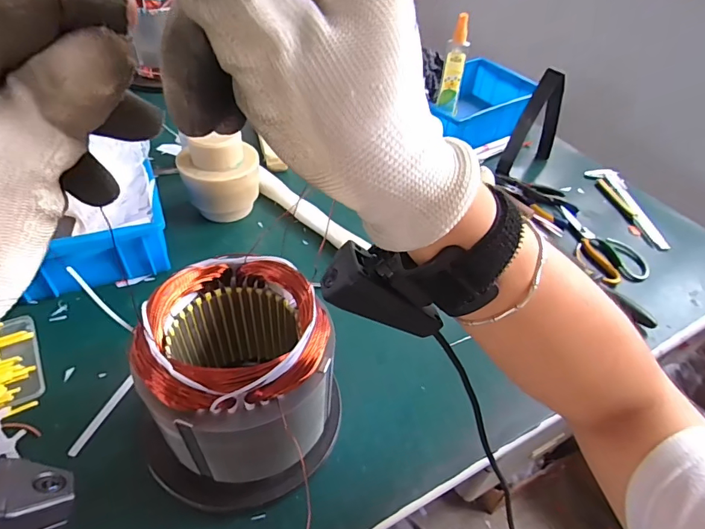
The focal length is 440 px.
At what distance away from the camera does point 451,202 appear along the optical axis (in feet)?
0.527

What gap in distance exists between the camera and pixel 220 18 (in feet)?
0.369

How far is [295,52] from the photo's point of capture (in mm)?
117

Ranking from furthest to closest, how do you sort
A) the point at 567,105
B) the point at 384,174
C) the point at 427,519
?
the point at 567,105 → the point at 427,519 → the point at 384,174

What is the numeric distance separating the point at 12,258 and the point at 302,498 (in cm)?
35.5

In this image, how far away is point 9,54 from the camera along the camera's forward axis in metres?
0.126

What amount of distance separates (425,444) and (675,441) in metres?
0.266

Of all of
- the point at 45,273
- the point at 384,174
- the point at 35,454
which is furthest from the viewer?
the point at 45,273

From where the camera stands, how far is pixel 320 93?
0.405 feet

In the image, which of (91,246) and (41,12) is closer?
(41,12)

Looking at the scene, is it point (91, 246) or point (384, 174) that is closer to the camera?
point (384, 174)

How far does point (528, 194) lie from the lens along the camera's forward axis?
2.545 feet

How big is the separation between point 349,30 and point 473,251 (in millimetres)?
101

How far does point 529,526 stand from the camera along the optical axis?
1092 mm

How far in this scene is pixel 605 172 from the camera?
87.6cm

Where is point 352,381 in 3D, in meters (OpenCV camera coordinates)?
(0.001, 0.133, 0.486)

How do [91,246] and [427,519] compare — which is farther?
[427,519]

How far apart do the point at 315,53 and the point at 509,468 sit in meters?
1.165

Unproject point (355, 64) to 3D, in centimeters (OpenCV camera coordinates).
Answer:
(0.1, -5.3, 12.2)

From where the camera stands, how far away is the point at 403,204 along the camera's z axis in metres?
0.159

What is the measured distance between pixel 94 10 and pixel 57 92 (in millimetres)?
28

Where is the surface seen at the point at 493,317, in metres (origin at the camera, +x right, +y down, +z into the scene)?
(0.070, 0.026, 0.211)
